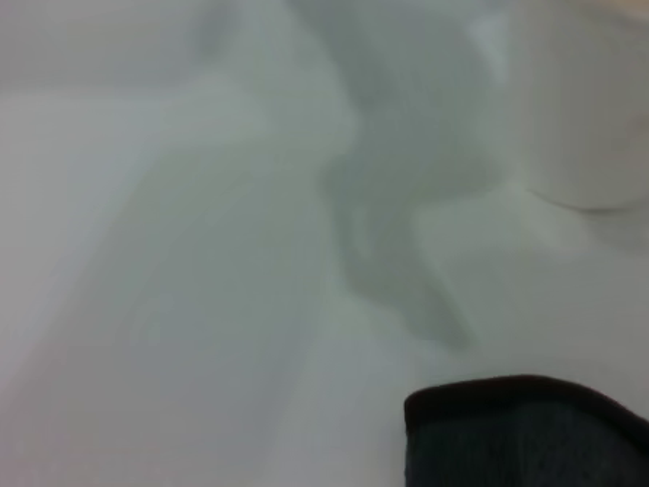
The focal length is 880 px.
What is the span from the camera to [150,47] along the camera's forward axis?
0.336 metres

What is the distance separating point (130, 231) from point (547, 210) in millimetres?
134

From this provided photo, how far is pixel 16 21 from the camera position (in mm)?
347

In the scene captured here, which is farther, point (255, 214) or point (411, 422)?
point (255, 214)

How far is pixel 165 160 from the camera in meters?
0.301

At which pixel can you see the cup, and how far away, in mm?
(638,50), 221 mm

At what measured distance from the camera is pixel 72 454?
23.7cm

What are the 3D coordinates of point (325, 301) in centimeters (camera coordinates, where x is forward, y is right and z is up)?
(26.4, 0.0, -1.7)

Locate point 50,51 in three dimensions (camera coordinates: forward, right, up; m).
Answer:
(0.335, -0.103, 0.072)

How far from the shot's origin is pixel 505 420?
22.8 cm

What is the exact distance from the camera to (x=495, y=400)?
233mm

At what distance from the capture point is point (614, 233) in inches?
10.87

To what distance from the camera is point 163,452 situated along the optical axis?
9.30 inches

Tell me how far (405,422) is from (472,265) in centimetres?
5.9

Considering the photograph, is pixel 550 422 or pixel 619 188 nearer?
pixel 550 422

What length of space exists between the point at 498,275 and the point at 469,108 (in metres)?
0.074

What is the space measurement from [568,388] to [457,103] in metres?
0.120
